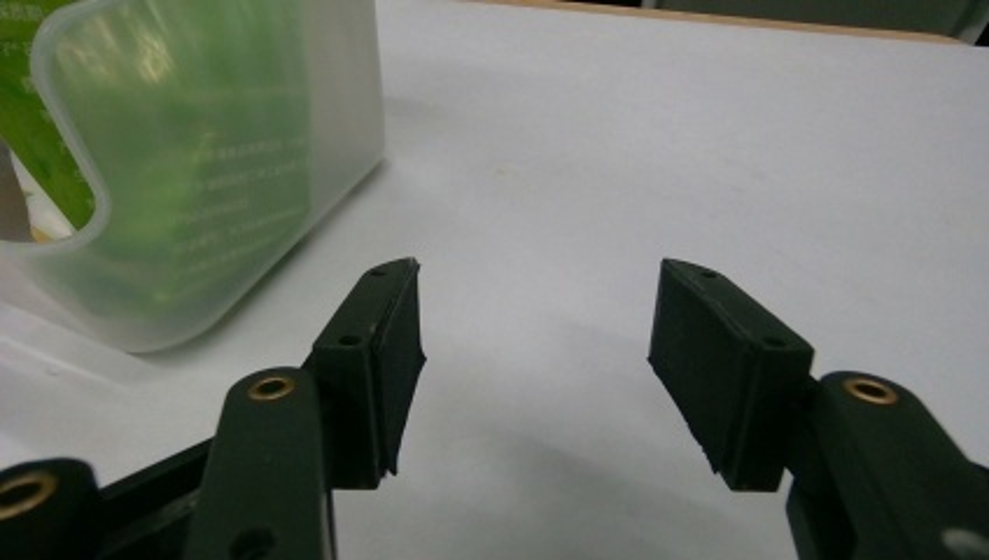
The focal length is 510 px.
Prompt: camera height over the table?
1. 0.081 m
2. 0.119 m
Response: 2

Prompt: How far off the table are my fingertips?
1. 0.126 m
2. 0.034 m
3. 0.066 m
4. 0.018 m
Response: 2

